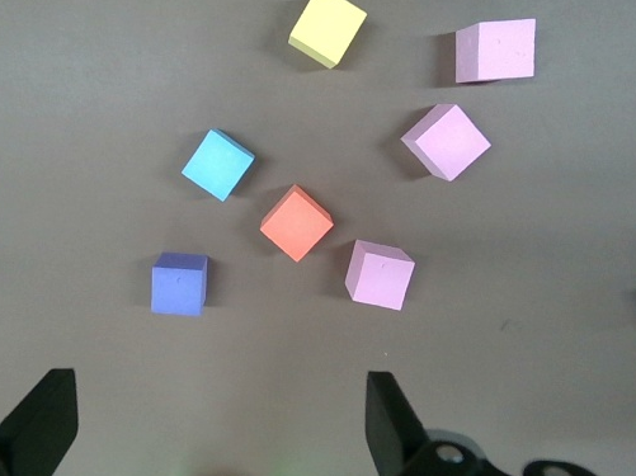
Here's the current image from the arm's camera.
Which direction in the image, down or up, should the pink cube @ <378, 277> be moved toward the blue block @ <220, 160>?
up
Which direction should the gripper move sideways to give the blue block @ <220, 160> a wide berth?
right
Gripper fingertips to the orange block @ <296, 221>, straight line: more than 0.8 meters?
no
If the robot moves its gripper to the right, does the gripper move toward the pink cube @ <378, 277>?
yes
